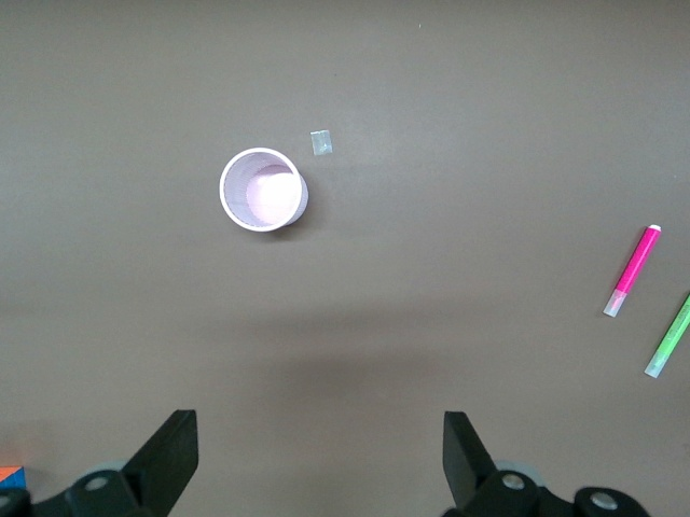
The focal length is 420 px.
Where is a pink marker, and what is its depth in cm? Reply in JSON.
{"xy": [652, 232], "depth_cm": 52.6}
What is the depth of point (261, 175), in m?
0.517
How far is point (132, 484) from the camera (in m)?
0.111
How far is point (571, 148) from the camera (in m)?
0.524
